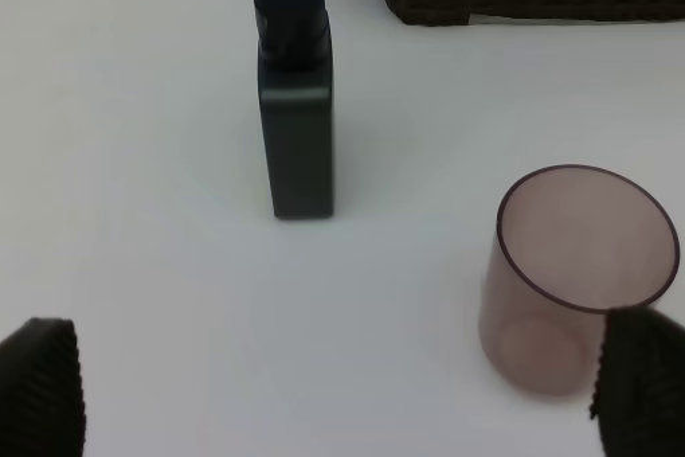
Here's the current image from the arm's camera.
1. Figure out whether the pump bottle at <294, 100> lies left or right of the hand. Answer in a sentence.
I'd say left.
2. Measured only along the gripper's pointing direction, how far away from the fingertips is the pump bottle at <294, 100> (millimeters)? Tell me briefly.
230 mm or so.
